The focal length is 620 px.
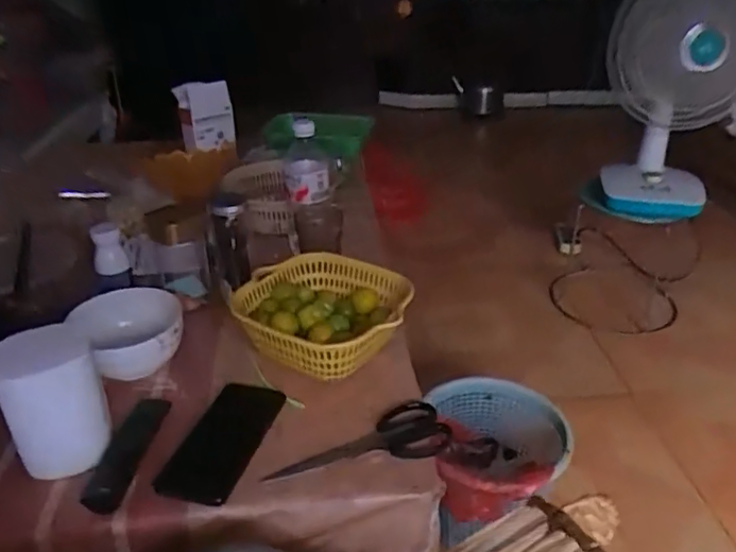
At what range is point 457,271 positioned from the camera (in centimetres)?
175.1

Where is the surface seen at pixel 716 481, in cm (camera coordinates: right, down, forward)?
(63.6, 37.5, 112.3)

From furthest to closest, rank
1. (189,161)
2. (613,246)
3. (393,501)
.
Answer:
(613,246)
(189,161)
(393,501)

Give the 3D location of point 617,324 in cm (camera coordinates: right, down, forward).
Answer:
(63.8, 12.4, 157.5)

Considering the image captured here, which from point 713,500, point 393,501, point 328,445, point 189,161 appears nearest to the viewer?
point 393,501

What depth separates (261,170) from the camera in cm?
121.8

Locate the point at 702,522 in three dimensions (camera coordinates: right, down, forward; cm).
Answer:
(57.5, 42.4, 105.6)

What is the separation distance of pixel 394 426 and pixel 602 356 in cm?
97.9

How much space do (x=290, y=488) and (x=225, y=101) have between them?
927 millimetres

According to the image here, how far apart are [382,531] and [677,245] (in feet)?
5.000

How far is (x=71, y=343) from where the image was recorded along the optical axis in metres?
0.599

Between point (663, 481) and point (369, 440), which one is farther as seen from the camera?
point (663, 481)

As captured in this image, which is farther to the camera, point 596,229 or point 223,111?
point 596,229

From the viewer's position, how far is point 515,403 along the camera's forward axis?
105.8 cm

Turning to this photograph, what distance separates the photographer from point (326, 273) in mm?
874

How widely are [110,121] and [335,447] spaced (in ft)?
6.268

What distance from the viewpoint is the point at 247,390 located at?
734 millimetres

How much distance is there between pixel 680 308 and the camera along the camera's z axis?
5.200 feet

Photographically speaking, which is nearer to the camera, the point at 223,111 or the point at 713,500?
the point at 713,500

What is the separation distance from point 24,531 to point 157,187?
0.785 metres

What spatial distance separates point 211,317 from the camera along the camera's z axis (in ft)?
2.873

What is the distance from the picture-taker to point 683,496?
3.594 feet

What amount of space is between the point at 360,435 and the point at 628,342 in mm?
1080
